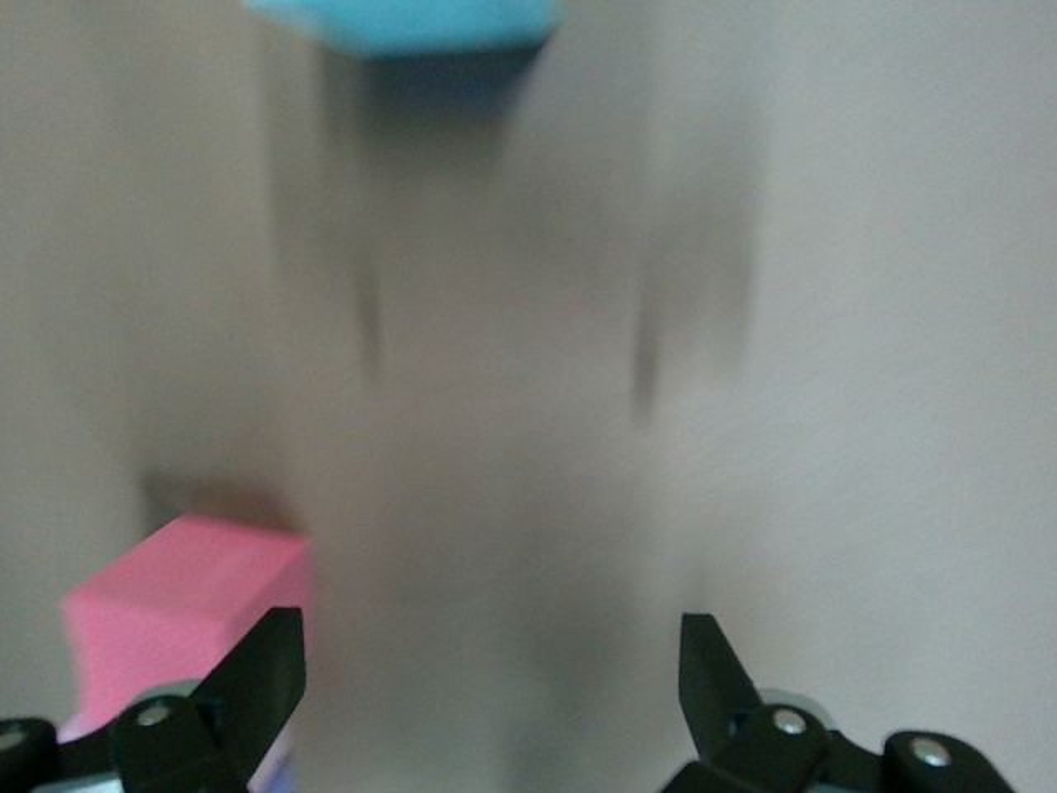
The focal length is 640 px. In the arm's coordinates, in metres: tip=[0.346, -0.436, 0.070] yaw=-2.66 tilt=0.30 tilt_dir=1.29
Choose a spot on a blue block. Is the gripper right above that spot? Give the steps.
Blue block: pixel (372, 28)
Spot straight below the gripper: (549, 509)
Gap right in the picture ≈ -0.045 m
Gap up in the picture ≈ 0.156 m
Picture right, in the arm's axes = (cos(yaw), sin(yaw)) = (cos(-2.66), sin(-2.66)) = (-0.886, -0.463)
Picture up, in the arm's axes = (-sin(yaw), cos(yaw)) = (0.463, -0.886)
Move = gap right * picture right + gap up * picture up = -0.045 * (-0.886, -0.463) + 0.156 * (0.463, -0.886) = (0.112, -0.117) m
New position = tip + move = (0.346, -0.436) + (0.112, -0.117) = (0.458, -0.553) m
Distance to move = sqrt(0.112^2 + (-0.117)^2) = 0.162 m
Lined up (within 0.02 m)? 0.162 >= 0.02, so no
